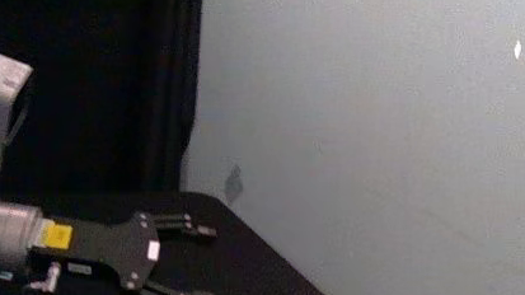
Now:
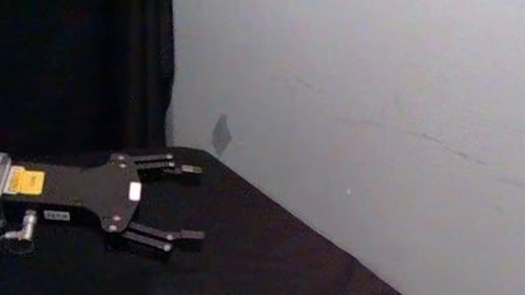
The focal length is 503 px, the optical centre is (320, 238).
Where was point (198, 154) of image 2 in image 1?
[212, 206]
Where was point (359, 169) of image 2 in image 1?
[363, 235]
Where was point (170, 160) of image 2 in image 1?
[188, 221]
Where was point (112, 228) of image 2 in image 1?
[130, 285]
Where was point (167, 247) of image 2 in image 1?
out of view
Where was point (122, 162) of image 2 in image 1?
[144, 220]
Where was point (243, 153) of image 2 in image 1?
[253, 204]
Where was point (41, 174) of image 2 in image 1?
[69, 229]
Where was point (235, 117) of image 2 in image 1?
[249, 170]
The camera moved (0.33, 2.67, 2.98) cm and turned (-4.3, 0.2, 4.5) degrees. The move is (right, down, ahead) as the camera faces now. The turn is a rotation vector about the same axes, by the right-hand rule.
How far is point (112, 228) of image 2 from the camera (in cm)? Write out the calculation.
Same point in image 1: (130, 285)
Lens distortion: small
Corrected for the turn = (130, 285) rotated by (4.3, -0.2, -4.5) degrees = (132, 262)
Parallax in y = 262 - 228 = 34 px
Pixels from centre = 262 - 238 = 24 px
Depth = (focal length · move down - pixels from centre · move ahead) / parallax = (503 · 2.67 - 24 · 2.98) / 34 = (1343.01 - 71.52) / 34 = 1271.49 / 34 = 37.4 cm
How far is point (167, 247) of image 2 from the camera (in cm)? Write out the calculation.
Same point in image 1: out of view, so can't triangulate
Depth ≈ 38.4 cm
